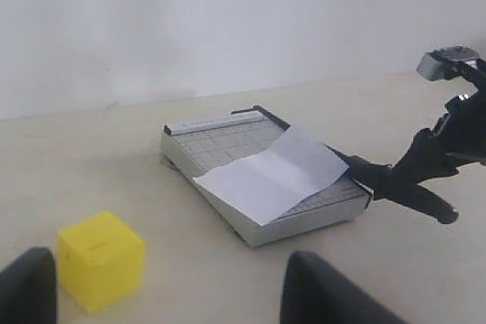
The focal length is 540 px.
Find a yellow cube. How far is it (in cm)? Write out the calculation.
Location: (102, 253)
Opposite edges: (84, 219), (118, 300)
Span in pixels = √((118 - 84)² + (300 - 219)²) = 88 px
Actual span ≈ 8.5 cm
Depth = focal length × actual span / span in pixels = 540 × 8.5 / 88 = 52.2 cm
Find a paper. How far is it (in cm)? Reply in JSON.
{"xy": [263, 184], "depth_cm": 66.3}
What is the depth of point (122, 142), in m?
0.78
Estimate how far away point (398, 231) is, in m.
0.68
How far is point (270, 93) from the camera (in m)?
0.98
